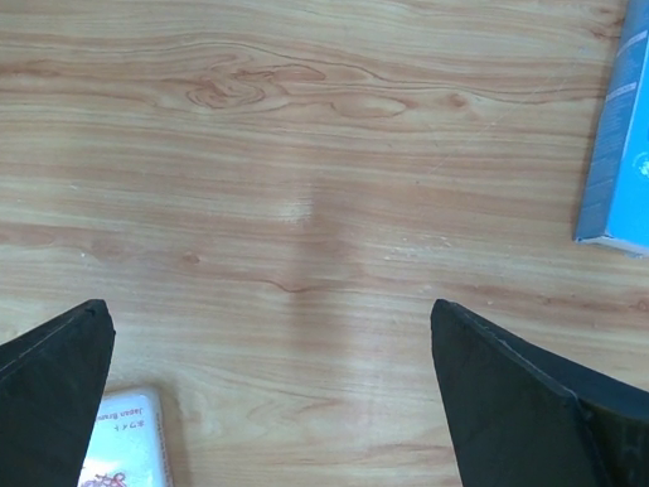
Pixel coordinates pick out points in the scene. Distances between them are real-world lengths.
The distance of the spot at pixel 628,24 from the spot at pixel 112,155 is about 31.4 centimeters.
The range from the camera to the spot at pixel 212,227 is 31.1 centimeters.
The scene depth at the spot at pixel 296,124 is 32.1 centimeters.
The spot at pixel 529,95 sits 33.6 centimeters from the camera.
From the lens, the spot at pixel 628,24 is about 33.7 centimeters away.
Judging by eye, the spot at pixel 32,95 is 30.9 centimeters from the camera.
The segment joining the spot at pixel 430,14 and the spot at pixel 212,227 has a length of 18.4 centimeters.
